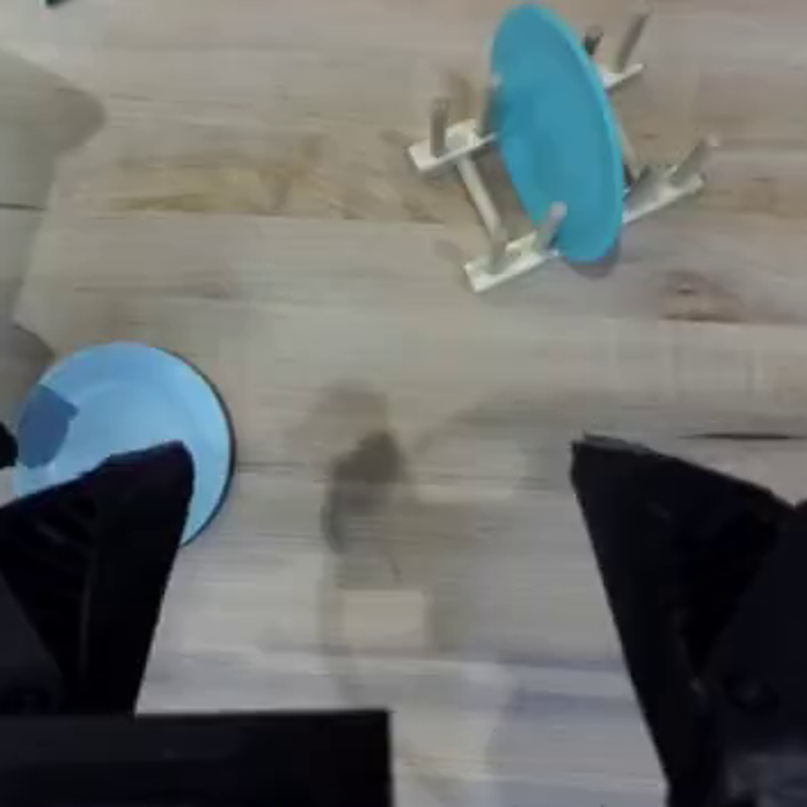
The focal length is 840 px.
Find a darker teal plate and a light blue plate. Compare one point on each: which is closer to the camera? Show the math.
Darker teal plate: pixel (554, 124), depth: about 36.4 cm
Light blue plate: pixel (142, 428), depth: about 43.5 cm
Comparison: 36.4 < 43.5
Answer: darker teal plate
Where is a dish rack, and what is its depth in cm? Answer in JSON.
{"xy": [485, 193], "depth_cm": 43.1}
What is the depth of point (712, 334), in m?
0.429
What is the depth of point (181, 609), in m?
0.431
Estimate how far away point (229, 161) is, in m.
0.448
